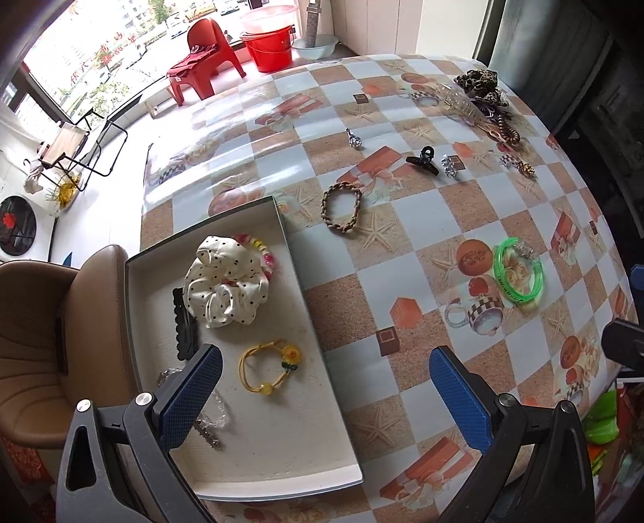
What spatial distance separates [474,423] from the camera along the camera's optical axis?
0.06 metres

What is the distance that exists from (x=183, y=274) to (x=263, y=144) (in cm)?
20.4

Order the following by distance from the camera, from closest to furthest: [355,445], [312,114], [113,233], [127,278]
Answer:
[355,445] → [127,278] → [312,114] → [113,233]

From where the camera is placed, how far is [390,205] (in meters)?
0.27

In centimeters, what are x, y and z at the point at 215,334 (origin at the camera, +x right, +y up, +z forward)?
(-11.3, -6.2, 23.6)

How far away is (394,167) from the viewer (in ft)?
0.91

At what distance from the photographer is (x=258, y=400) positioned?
0.713 ft

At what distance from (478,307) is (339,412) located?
176mm

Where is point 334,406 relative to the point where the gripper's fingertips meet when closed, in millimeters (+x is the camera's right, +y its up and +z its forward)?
(9, -90, 83)

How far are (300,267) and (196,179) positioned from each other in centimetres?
20.8

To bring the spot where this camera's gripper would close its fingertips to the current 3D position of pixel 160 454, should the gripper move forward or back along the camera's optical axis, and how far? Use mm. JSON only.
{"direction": "back", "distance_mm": 88}

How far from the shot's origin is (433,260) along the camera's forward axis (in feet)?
0.80

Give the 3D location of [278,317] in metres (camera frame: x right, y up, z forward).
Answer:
(-0.046, -0.041, 0.239)

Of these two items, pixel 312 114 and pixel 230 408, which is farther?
pixel 312 114

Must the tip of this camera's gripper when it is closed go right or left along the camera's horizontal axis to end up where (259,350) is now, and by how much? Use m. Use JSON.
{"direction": "left", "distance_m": 0.064}

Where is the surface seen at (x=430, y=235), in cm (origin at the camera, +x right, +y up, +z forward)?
(11.6, 4.4, 25.2)

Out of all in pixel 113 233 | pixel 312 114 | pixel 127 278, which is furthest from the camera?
pixel 113 233

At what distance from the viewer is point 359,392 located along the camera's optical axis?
217 millimetres

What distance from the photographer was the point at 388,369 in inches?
8.68

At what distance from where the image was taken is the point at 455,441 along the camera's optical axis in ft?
0.62

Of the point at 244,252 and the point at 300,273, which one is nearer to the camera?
the point at 244,252

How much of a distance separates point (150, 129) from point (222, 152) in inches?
64.44

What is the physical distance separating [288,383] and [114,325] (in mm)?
453

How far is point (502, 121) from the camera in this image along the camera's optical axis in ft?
0.89

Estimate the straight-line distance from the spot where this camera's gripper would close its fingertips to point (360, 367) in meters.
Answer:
0.11

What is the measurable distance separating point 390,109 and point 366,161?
125 millimetres

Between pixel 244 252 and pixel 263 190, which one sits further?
pixel 263 190
